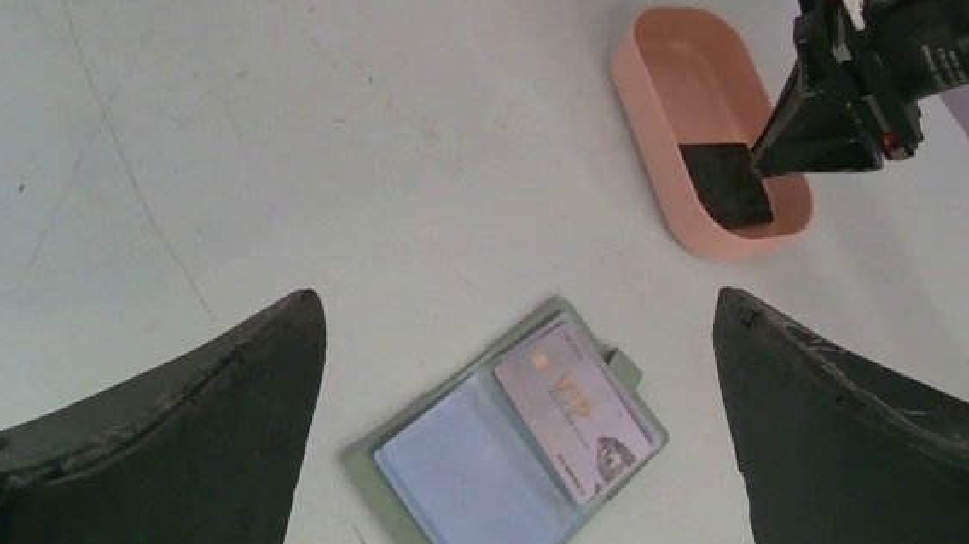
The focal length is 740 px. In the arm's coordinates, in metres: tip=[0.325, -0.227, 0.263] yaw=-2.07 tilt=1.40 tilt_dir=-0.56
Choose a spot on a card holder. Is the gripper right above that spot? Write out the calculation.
Card holder: at (478, 512)
Going straight down, the gripper lands at: (342, 493)
Error right in the image ≈ 0.067 m
Error up in the image ≈ -0.007 m
Image right, in the arm's axes = (cos(yaw), sin(yaw)) = (cos(-2.07), sin(-2.07)) = (-0.479, -0.878)
Image up, in the arm's axes = (-sin(yaw), cos(yaw)) = (0.878, -0.479)
Move = error right * image right + error up * image up = 0.067 * (-0.479, -0.878) + (-0.007) * (0.878, -0.479) = (-0.038, -0.055) m
Target = tip + move = (0.325, -0.227) + (-0.038, -0.055) = (0.287, -0.282) m
Distance to move = sqrt((-0.038)^2 + (-0.055)^2) = 0.067 m
Lined up (within 0.02 m)? 0.067 >= 0.02, so no
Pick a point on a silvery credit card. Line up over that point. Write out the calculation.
Silvery credit card: at (550, 372)
Going straight down, the gripper lands at: (342, 493)
Error right in the image ≈ 0.105 m
Error up in the image ≈ 0.068 m
Image right, in the arm's axes = (cos(yaw), sin(yaw)) = (cos(-2.07), sin(-2.07)) = (-0.479, -0.878)
Image up, in the arm's axes = (-sin(yaw), cos(yaw)) = (0.878, -0.479)
Move = error right * image right + error up * image up = 0.105 * (-0.479, -0.878) + 0.068 * (0.878, -0.479) = (0.009, -0.125) m
Target = tip + move = (0.325, -0.227) + (0.009, -0.125) = (0.334, -0.352) m
Distance to move = sqrt(0.009^2 + (-0.125)^2) = 0.125 m
Lined up already (within 0.02 m)? 0.125 >= 0.02, so no
